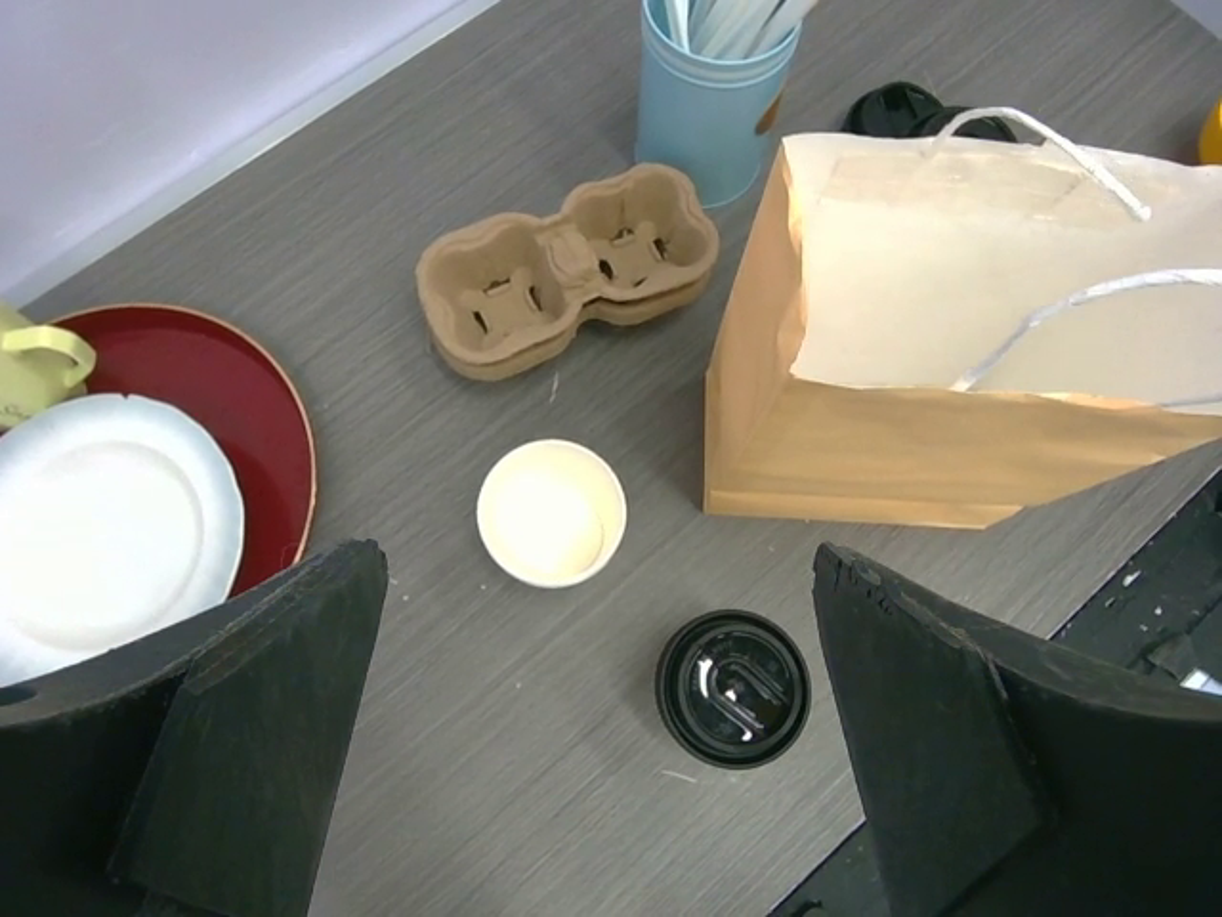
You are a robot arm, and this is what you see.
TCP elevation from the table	16 inches
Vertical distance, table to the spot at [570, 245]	3 inches
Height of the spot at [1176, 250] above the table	10 inches
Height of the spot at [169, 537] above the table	1 inch
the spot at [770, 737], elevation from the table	4 inches
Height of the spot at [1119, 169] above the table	11 inches
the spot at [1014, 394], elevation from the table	10 inches
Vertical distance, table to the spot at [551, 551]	4 inches
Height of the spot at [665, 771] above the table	0 inches
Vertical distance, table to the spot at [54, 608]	1 inch
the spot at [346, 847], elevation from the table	0 inches
